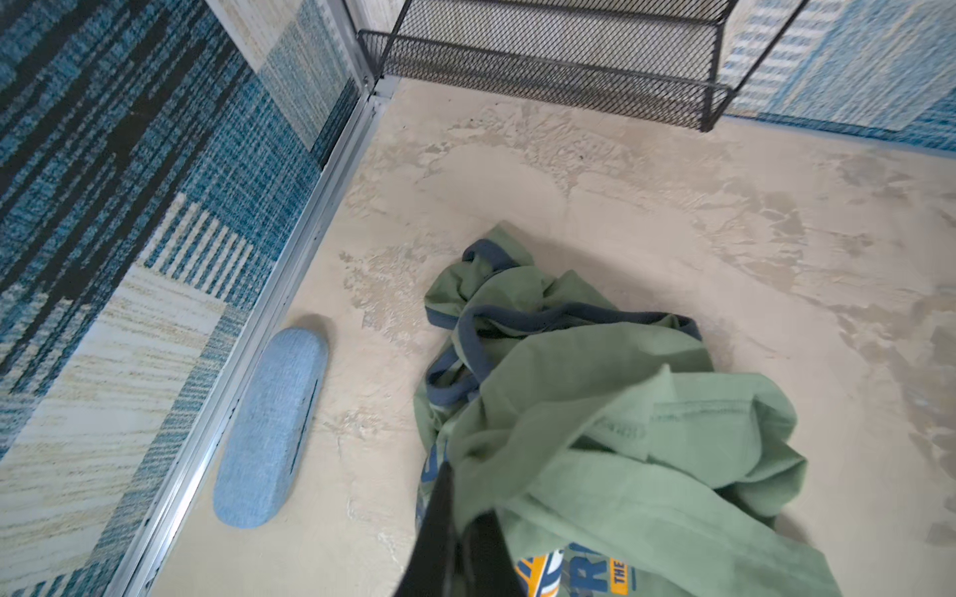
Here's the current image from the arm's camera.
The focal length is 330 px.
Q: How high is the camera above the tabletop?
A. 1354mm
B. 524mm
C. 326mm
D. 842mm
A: C
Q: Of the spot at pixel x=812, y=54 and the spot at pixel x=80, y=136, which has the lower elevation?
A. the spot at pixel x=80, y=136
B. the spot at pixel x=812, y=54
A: B
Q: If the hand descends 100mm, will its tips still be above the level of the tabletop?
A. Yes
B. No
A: A
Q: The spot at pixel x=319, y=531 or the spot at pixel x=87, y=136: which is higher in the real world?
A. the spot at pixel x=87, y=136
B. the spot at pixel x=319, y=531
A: A
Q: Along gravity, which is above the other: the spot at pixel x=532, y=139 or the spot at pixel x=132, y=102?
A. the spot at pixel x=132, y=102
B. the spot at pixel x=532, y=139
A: A
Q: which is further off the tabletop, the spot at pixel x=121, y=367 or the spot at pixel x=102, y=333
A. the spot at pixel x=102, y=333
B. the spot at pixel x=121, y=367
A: A
